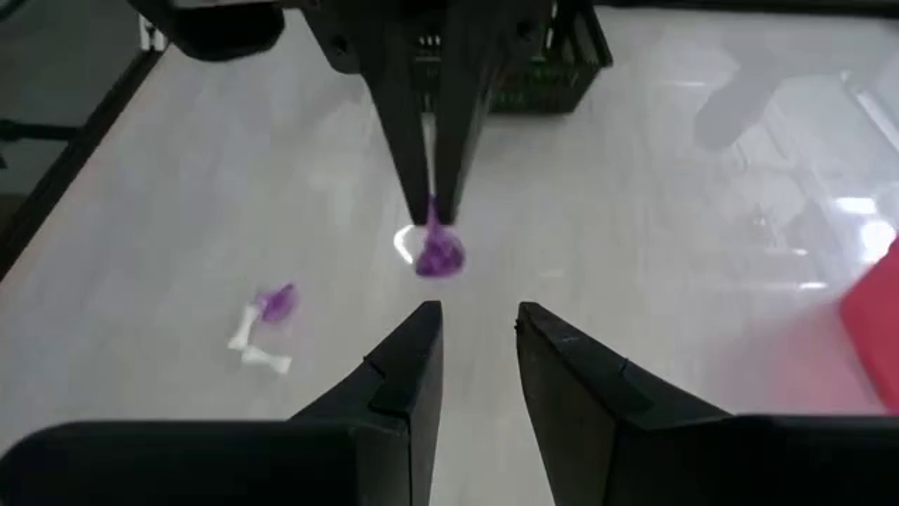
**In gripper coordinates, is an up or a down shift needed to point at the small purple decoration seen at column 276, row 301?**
Move down.

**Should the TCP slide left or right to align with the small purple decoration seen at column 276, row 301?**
I'm going with left.

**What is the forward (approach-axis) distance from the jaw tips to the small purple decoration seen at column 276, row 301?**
It's 13.0 cm.

